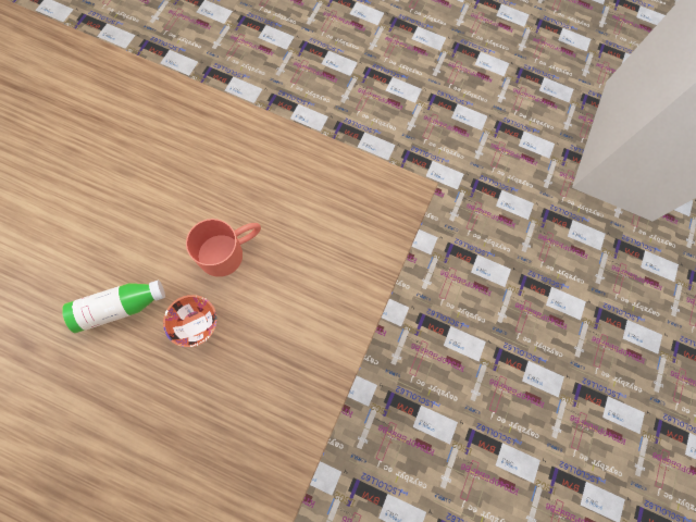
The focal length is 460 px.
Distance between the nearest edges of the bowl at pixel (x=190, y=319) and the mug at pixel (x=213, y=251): 4.2 cm
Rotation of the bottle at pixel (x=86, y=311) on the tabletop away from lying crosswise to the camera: 20°
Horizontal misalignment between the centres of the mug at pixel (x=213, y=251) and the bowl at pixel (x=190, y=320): 12.0 cm
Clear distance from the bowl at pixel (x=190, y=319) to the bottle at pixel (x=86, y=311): 2.1 cm
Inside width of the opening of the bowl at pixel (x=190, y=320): 7.5 cm
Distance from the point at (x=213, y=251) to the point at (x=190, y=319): 11.8 cm
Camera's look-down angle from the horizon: 73°
